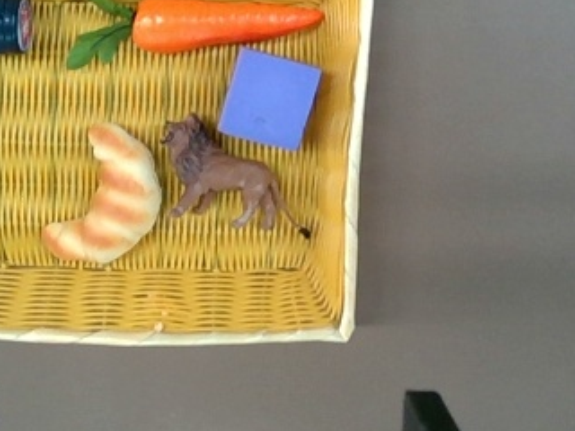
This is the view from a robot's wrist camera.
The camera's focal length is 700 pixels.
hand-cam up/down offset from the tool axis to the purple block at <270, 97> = 6 cm up
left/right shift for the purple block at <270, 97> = 3 cm right
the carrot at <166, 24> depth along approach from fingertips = 36 cm
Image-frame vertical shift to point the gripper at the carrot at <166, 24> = up
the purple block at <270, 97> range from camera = 49 cm
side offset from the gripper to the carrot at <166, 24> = 5 cm left
